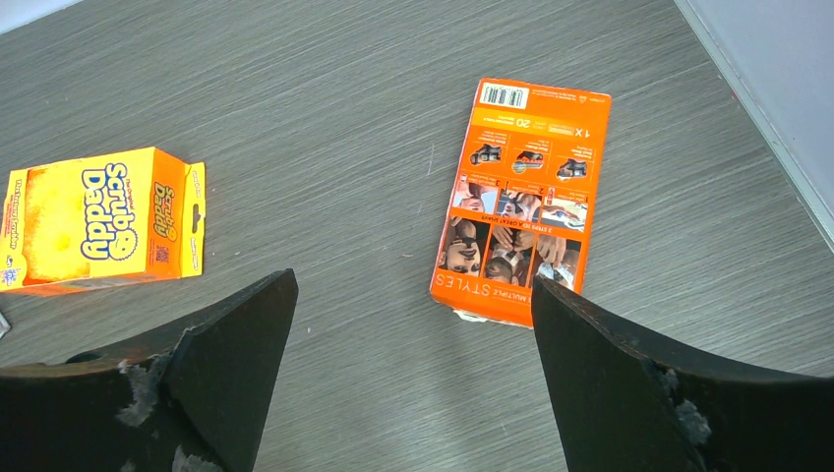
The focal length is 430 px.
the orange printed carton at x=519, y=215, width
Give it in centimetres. Close to 10.1 centimeters.
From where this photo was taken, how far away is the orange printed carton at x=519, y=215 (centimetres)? I'd estimate 30.5 centimeters.
